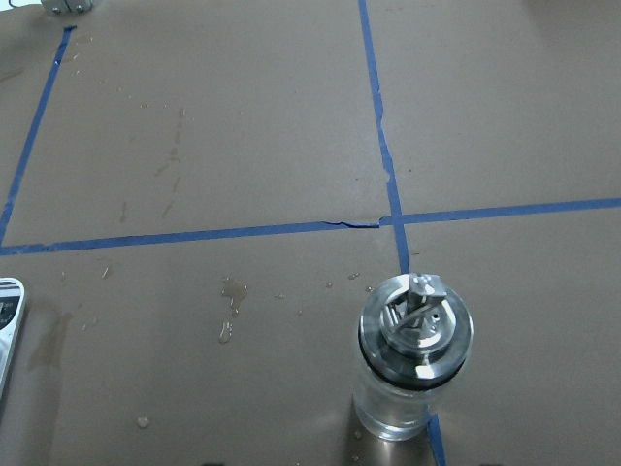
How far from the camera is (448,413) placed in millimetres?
339

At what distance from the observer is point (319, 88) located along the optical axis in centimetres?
52.6

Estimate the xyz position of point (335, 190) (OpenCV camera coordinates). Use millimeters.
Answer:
(24, -41, 451)

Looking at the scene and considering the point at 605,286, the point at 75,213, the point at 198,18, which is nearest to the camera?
the point at 605,286

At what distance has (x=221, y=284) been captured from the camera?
0.41 m

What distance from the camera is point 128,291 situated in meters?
0.41

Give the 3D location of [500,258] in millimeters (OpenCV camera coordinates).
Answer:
(169, 24, 403)

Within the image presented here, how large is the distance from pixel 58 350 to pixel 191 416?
0.13 metres

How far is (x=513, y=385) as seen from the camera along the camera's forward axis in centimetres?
34.7

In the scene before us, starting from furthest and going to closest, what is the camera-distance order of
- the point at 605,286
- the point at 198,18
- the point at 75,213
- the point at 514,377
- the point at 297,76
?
the point at 198,18 > the point at 297,76 > the point at 75,213 > the point at 605,286 > the point at 514,377

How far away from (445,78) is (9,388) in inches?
20.94

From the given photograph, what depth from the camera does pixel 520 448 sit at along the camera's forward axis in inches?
12.78

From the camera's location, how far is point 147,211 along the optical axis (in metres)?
0.45

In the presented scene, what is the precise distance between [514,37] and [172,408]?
21.99 inches

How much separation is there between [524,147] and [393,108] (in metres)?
0.14

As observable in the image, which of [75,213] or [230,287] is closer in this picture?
[230,287]

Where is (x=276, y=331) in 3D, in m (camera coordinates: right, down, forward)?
(-0.030, 0.085, 0.380)

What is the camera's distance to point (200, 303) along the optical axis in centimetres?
39.7

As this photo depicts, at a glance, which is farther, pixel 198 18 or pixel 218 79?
pixel 198 18

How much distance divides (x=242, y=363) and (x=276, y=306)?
0.182 ft

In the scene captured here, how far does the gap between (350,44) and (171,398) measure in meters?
0.45

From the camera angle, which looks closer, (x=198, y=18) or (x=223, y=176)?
(x=223, y=176)

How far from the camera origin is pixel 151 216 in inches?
17.61
